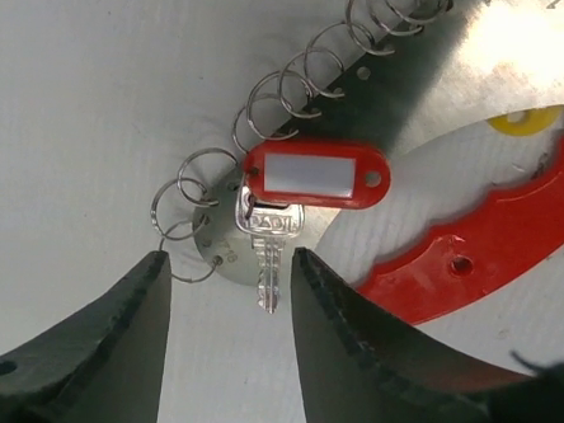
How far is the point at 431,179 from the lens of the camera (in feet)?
0.612

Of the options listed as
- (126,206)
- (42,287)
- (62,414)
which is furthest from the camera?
(42,287)

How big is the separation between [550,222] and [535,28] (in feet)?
0.197

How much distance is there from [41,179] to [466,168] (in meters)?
0.162

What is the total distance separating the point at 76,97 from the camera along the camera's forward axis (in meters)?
0.200

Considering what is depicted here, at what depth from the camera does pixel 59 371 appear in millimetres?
70

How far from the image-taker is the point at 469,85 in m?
0.171

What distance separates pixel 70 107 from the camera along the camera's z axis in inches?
7.95

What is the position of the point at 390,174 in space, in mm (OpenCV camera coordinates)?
(36, -12, 187)

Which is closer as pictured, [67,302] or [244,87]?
[244,87]

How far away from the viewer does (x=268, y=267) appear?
210 mm

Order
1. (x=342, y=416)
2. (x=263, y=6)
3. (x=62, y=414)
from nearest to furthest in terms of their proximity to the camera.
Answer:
1. (x=62, y=414)
2. (x=342, y=416)
3. (x=263, y=6)

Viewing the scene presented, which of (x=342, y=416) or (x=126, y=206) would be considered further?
(x=126, y=206)

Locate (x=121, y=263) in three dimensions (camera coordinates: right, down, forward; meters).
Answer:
(-0.067, 0.022, 0.224)

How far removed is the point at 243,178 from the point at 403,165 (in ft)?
0.179

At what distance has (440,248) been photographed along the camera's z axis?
19.0 cm

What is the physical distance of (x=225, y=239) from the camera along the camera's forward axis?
0.209 metres

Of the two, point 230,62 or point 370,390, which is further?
point 230,62

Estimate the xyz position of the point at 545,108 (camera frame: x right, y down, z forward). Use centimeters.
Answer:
(7.9, -3.1, 17.1)

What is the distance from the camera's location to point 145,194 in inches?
8.27

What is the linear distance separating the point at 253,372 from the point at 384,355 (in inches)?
6.35

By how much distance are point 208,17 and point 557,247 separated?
0.442 ft
